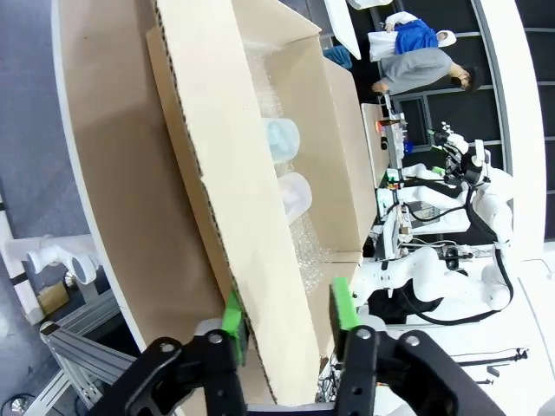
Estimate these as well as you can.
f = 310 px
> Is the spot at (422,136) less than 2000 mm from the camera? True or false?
false
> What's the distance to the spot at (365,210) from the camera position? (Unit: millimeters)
~1057 mm
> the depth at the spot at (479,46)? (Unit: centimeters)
~359.5 cm
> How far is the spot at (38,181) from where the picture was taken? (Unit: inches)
~36.5 in
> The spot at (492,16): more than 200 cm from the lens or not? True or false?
true
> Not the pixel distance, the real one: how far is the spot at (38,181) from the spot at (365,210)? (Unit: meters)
~1.202 m
